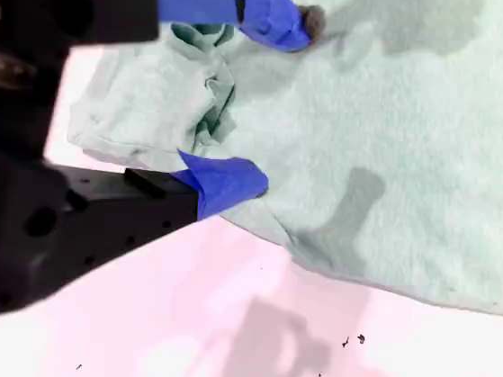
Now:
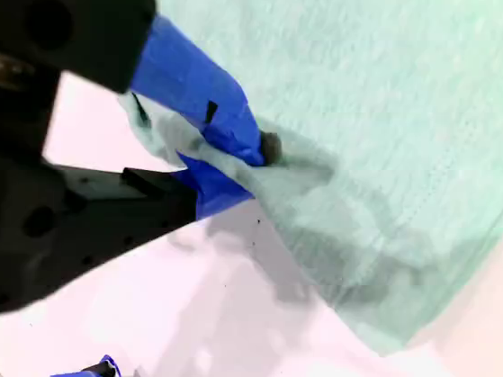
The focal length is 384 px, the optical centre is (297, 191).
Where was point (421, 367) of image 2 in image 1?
out of view
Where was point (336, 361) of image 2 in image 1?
out of view
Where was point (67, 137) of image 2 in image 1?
[124, 265]
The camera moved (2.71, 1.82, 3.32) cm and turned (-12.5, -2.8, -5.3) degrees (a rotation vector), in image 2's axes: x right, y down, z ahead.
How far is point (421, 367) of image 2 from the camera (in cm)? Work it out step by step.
In image 1: out of view, so can't triangulate
Depth by eye ≈ 10.9 cm
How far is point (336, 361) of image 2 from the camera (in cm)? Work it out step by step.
In image 1: out of view, so can't triangulate
Depth by eye ≈ 12.4 cm
